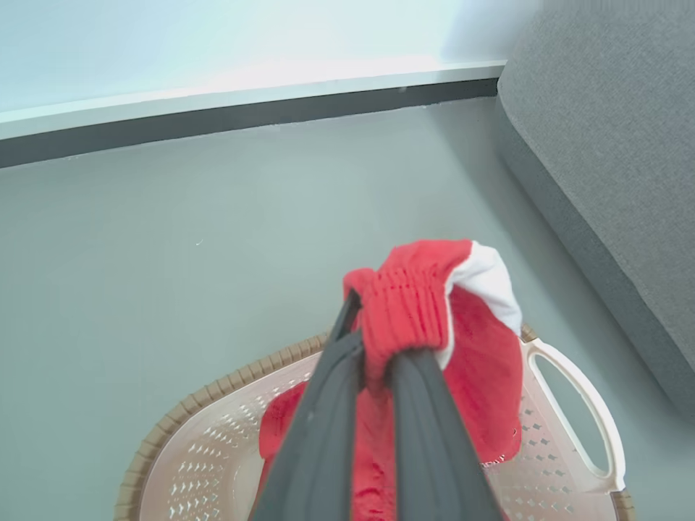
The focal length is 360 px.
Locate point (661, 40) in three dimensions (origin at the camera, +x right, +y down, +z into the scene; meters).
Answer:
(0.276, -0.196, 0.281)

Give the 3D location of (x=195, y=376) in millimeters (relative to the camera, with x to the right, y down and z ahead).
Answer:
(-149, 115, 351)

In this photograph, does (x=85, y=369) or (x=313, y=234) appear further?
(x=313, y=234)

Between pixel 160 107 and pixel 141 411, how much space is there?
33.6 cm

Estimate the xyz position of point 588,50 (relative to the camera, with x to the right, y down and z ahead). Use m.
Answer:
(0.244, -0.215, 0.336)

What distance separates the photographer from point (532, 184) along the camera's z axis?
0.45m

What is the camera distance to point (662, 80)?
0.28m

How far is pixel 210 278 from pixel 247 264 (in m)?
0.04

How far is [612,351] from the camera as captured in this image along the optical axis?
1.388 ft

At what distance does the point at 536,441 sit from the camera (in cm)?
26.9

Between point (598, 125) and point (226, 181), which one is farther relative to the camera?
point (226, 181)

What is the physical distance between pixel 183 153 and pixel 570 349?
55.6 cm

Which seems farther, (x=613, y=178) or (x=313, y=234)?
(x=313, y=234)

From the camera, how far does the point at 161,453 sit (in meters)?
0.20

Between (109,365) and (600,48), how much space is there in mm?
571

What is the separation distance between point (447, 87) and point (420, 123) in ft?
0.24

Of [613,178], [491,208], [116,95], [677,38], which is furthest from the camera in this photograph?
[491,208]

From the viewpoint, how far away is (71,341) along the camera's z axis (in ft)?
1.14

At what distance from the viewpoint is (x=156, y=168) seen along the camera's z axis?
1.483 ft

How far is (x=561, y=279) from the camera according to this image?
465 mm

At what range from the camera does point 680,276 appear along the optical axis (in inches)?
11.87

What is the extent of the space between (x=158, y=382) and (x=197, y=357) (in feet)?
0.13

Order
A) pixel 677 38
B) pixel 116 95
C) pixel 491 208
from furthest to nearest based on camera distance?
1. pixel 491 208
2. pixel 116 95
3. pixel 677 38
